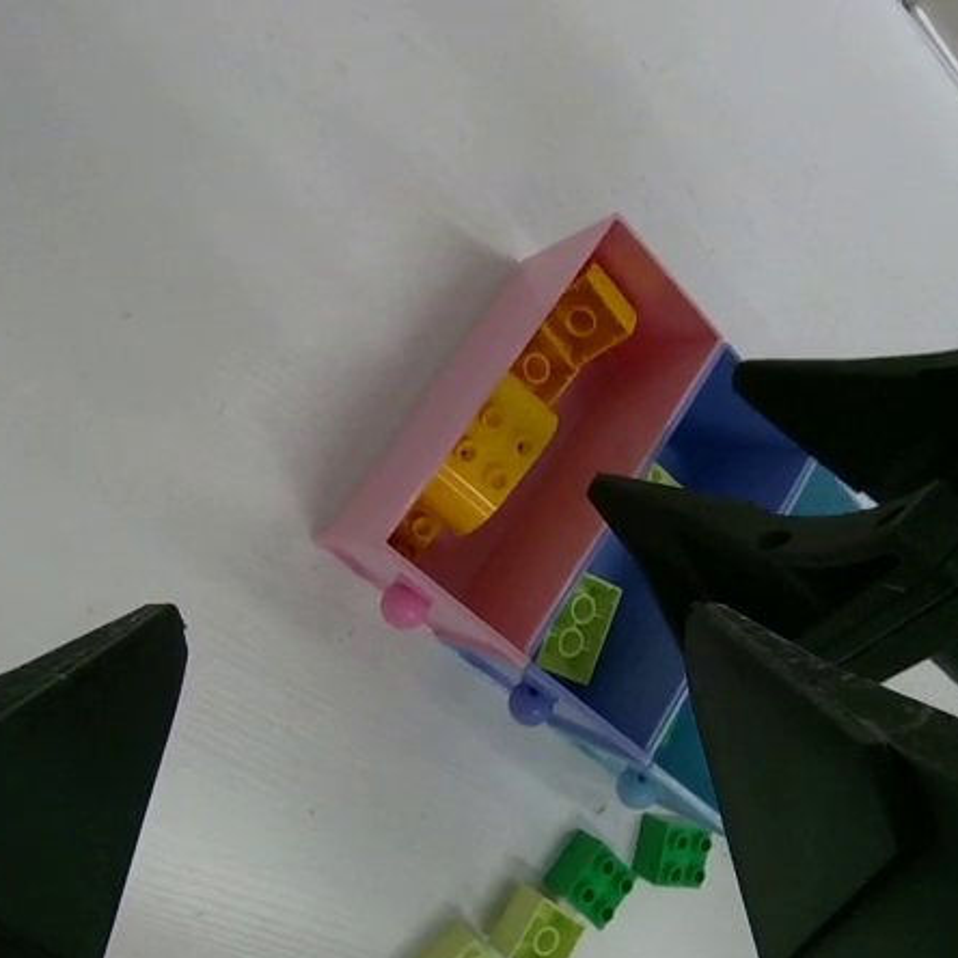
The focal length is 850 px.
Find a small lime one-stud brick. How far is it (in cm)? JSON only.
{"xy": [534, 933], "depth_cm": 38.5}
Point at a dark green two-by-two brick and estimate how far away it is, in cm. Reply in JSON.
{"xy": [587, 874], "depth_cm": 39.9}
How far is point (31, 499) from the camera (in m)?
0.302
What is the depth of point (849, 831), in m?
0.087
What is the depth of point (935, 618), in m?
0.199
